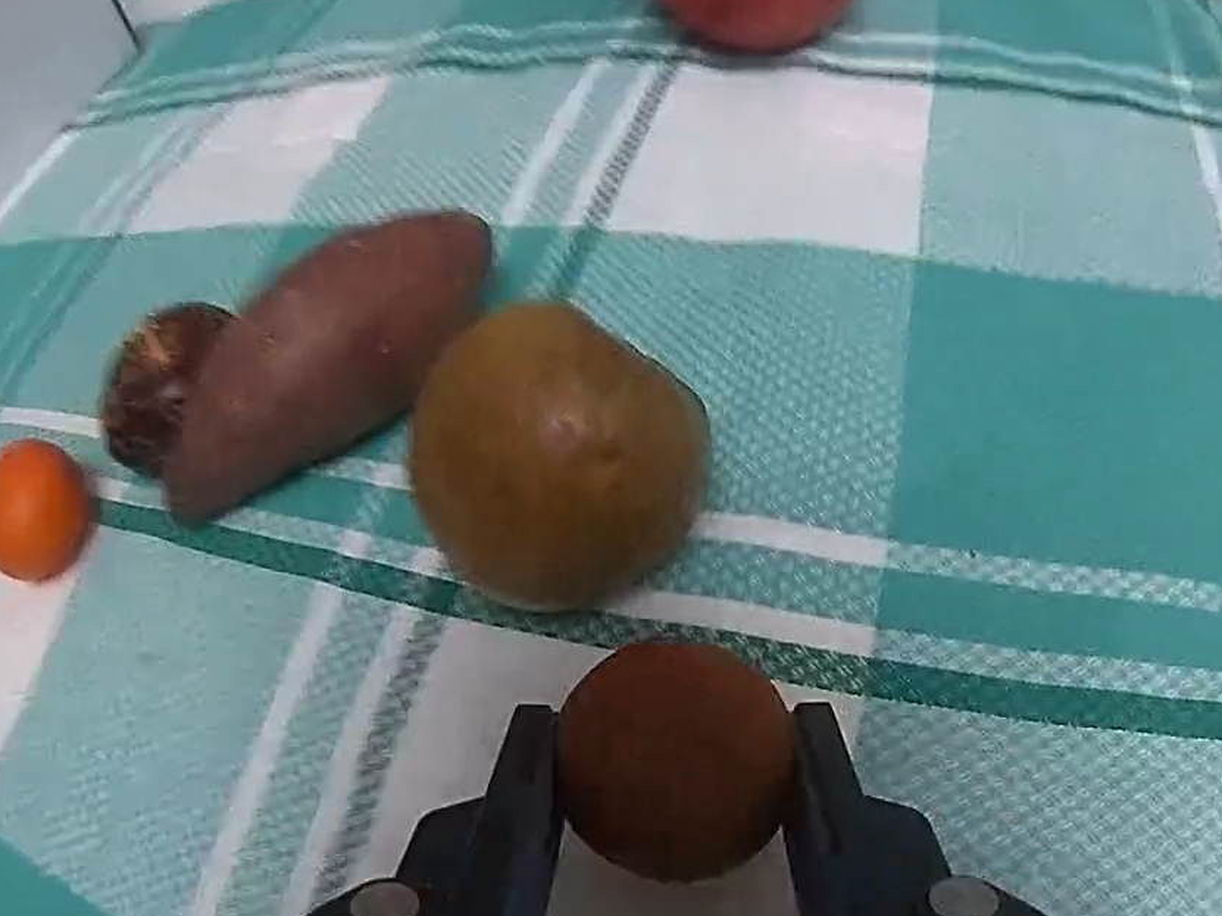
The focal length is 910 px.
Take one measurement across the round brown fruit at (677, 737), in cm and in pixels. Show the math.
Actual span ≈ 3.2 cm
Edges: (677, 643), (677, 882)
Span in the image = 882 - 643 = 239 px
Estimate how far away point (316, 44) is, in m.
0.303
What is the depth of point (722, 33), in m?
0.233
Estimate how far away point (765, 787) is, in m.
0.108
